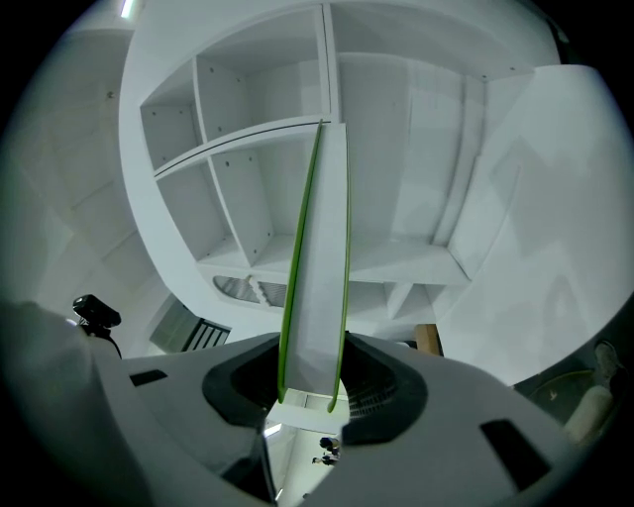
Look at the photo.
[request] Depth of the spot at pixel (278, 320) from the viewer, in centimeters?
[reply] Somewhere near 132.9 cm.
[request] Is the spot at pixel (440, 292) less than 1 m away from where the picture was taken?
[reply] Yep
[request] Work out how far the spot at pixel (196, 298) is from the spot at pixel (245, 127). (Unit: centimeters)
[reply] Approximately 199.9 cm.
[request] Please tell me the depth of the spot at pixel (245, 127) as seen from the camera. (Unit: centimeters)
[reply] Its depth is about 38.5 cm.
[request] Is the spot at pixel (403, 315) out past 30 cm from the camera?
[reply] Yep
